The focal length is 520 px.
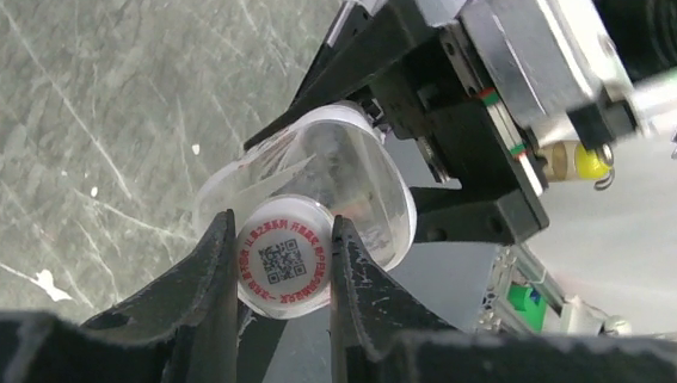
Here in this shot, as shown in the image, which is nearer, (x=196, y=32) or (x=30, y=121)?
(x=30, y=121)

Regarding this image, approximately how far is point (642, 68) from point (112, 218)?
40.3 cm

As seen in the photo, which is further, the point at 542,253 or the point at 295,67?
the point at 542,253

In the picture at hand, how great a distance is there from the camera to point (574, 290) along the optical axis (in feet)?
8.151

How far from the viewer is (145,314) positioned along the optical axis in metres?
0.077

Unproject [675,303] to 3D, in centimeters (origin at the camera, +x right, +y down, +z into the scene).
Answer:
(140.4, 46.7, 222.5)

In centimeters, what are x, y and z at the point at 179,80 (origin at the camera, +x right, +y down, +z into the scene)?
(-15.5, -10.8, 49.0)

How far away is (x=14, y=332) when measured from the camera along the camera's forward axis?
3.3 cm

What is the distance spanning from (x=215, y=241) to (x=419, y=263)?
67.3 cm

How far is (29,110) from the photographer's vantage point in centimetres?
39.4

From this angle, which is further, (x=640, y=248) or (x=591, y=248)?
(x=591, y=248)

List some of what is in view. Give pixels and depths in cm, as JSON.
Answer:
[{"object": "whitish cap", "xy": [284, 264], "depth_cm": 10.4}]

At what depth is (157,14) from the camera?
47.2 cm

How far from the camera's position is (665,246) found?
1845mm

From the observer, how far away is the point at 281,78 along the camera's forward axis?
0.581m

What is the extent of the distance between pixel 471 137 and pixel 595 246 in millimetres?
2049

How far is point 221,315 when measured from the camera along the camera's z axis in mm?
78

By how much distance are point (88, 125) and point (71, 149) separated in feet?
0.084
